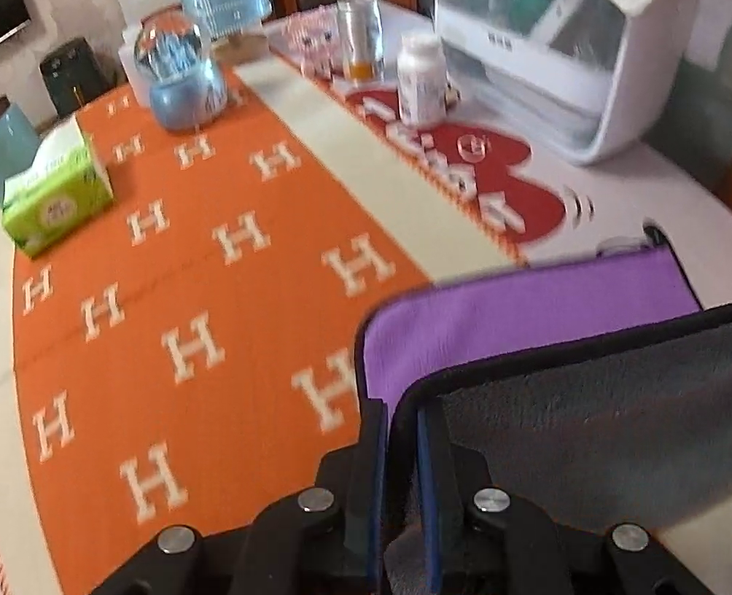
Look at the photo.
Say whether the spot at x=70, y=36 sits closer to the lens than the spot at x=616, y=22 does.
no

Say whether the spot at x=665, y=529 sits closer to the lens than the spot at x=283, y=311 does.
yes

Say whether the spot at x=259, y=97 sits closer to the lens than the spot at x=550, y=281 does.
no

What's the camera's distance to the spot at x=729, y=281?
312 millimeters

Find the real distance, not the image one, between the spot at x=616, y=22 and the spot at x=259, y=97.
435 millimeters

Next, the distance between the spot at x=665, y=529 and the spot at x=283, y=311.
313 millimeters

